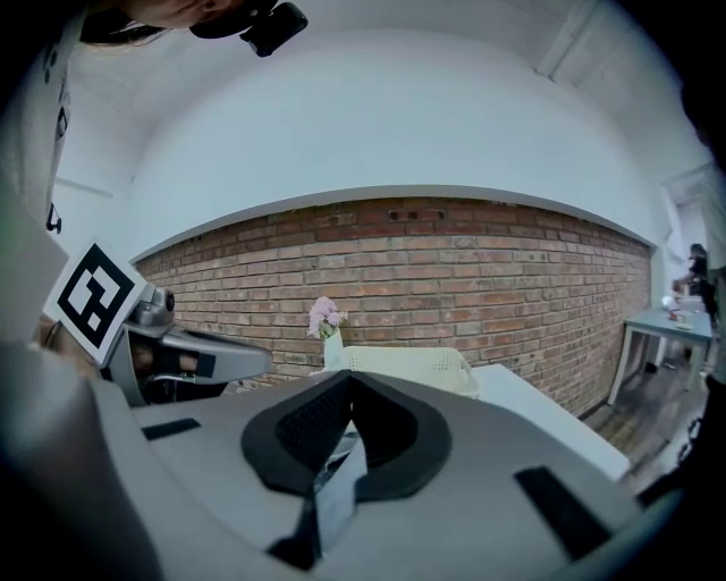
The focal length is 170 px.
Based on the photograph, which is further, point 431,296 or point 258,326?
point 258,326

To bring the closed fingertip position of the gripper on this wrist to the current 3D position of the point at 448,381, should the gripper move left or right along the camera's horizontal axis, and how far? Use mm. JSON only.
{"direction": "right", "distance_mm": 291}

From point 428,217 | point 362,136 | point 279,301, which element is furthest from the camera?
point 279,301

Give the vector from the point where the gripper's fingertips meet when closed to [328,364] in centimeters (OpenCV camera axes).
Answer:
(-9.1, 21.3, 46.5)

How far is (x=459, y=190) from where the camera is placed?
19.50 inches

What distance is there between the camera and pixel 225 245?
73.5 cm

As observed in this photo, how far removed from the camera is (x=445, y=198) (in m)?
0.602

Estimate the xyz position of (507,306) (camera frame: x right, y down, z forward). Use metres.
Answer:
(0.628, 0.073, 0.574)

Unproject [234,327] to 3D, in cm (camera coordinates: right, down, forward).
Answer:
(-60.3, 18.8, 73.3)

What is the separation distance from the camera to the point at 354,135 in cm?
49.3

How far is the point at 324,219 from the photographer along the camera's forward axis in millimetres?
667

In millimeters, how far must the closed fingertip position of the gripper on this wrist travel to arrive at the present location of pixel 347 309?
556

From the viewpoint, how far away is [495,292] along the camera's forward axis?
1.911ft

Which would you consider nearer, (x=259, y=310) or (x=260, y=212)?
(x=260, y=212)

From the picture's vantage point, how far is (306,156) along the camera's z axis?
515 millimetres

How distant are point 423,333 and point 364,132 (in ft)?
2.561

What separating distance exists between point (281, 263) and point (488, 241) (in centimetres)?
86.6

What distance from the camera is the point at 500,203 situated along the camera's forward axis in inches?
22.32

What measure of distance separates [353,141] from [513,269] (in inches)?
31.62

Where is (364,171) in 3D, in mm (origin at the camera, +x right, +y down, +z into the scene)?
(27, -387, 500)

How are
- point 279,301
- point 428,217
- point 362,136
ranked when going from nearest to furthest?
1. point 362,136
2. point 428,217
3. point 279,301

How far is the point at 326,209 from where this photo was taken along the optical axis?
0.665 meters

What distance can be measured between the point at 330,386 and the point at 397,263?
59.0 cm

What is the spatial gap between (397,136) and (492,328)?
81.9 centimetres

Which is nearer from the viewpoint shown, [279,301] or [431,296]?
[431,296]

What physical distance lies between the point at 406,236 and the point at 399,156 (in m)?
0.290

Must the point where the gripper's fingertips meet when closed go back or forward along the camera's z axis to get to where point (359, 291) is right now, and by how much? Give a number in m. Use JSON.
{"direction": "forward", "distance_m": 0.548}
